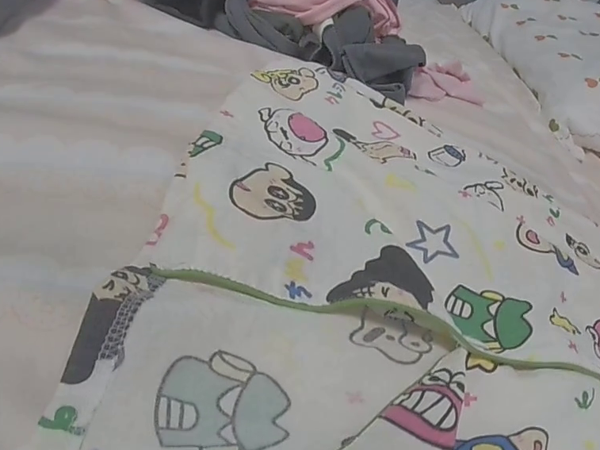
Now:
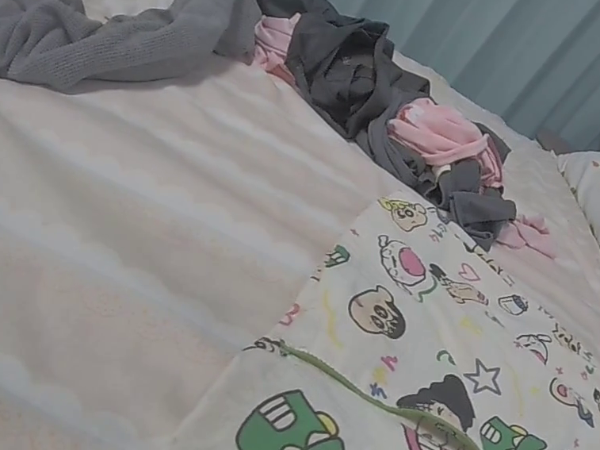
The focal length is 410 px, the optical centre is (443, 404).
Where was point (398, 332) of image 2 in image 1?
[307, 212]
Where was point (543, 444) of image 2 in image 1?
[526, 306]
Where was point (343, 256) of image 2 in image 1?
[213, 140]
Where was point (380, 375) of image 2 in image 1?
[295, 270]
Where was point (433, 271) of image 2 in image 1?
[339, 134]
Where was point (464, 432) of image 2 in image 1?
[426, 311]
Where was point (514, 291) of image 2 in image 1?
[445, 141]
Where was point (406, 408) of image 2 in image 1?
[341, 301]
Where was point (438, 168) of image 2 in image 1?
[319, 25]
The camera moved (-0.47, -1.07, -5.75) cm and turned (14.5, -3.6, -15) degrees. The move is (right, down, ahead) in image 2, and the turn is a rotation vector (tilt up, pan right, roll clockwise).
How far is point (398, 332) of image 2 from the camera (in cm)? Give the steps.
Match in image 1: (307, 212)
Lens distortion: too large to triangulate
Depth ~ 26.3 cm
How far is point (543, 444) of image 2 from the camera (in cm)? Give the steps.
Match in image 1: (526, 306)
Lens distortion: small
Without the rotation = (526, 306) rotated by (-14.5, 3.6, 15) degrees = (560, 438)
Shift in x = 560 - 543 = 17 px
Pixels from centre = 560 - 443 = 117 px
Depth = (focal length * move right - pixels from centre * move ahead) / shift = (410 * (-0.47) - 117 * (-5.75)) / 17 = (-192.7 - (-672.75)) / 17 = 480.05 / 17 = 28.2 cm
